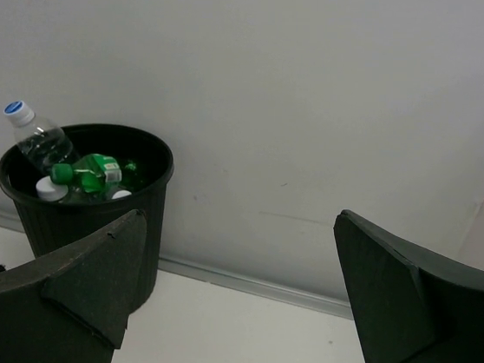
The green bottle located at (94, 174) is out of line with the gripper, and to fix that it must be moved in the image to the right.
The sideways direction that takes the gripper toward the white cap located at (50, 188) is left.
